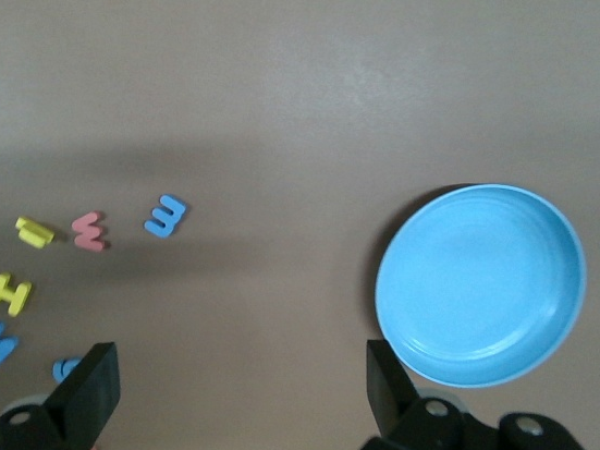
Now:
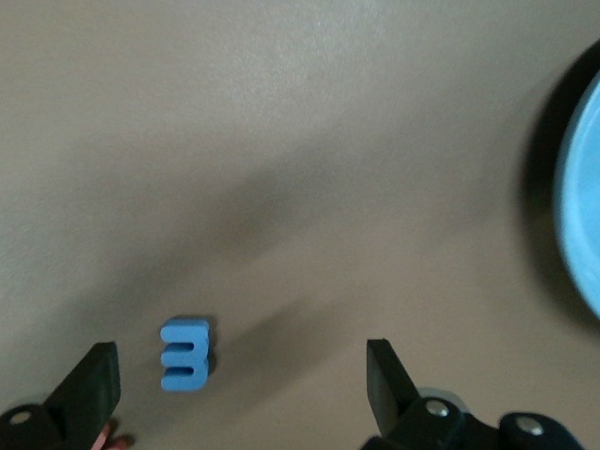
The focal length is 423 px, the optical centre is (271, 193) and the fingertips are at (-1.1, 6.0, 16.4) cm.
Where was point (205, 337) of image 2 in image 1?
[182, 212]
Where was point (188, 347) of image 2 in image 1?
[170, 212]
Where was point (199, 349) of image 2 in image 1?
[175, 217]
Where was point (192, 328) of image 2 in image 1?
[178, 204]
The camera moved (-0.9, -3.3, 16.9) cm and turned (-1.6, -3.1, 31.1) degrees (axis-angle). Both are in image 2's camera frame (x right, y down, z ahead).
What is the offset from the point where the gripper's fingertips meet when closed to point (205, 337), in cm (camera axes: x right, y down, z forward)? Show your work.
Match in image 1: (182, 212)
Lens distortion: small
Without the rotation = (182, 212) rotated by (1.6, 3.1, -31.1) degrees = (224, 237)
Parallax in y = 237 − 337 = -100 px
Pixels from centre = 237 − 193 = 44 px
Depth = (focal length × move down − pixels from centre × move ahead) / parallax = (423 × (-3.3) − 44 × 16.9) / (-100) = (-1395.9 − 743.6) / (-100) = -2139.5 / (-100) = 21.4 cm
Right of the camera = (x − centre x) × depth / focal length = (205 − 271) × 21.4 / 423 = -3.3 cm
Down from the camera = (y − centre y) × depth / focal length = (337 − 193) × 21.4 / 423 = 7.3 cm
From the fingertips = (right, down, depth) − fingertips = (-3.3, 7.3, 21.4) − (-1.1, 6.0, 16.4) = (-2.2, 1.3, 5.0) cm
Between the fingers? no
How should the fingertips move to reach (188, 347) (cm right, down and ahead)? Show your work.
Match in image 1: (170, 212)
Lens distortion: small
Without the rotation = (170, 212) rotated by (1.6, 3.1, -31.1) degrees = (214, 243)
Parallax in y = 243 − 347 = -104 px
Pixels from centre = 243 − 193 = 50 px
Depth = (focal length × move down − pixels from centre × move ahead) / parallax = (423 × (-3.3) − 50 × 16.9) / (-104) = (-1395.9 − 845) / (-104) = -2240.9 / (-104) = 21.5 cm
Right of the camera = (x − centre x) × depth / focal length = (188 − 271) × 21.5 / 423 = -4.2 cm
Down from the camera = (y − centre y) × depth / focal length = (347 − 193) × 21.5 / 423 = 7.8 cm
From the fingertips = (right, down, depth) − fingertips = (-4.2, 7.8, 21.5) − (-1.1, 6.0, 16.4) = (-3.1, 1.8, 5.1) cm
Between the fingers? no
